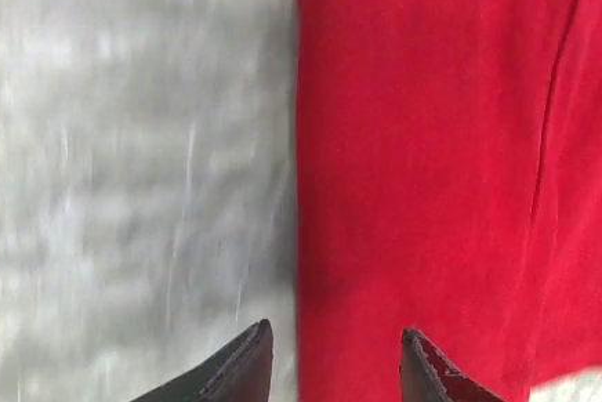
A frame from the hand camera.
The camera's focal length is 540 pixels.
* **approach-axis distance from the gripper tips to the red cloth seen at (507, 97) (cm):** 9.6
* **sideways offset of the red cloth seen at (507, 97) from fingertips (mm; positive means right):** +60
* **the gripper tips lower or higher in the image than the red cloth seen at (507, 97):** lower
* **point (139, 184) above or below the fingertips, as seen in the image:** above
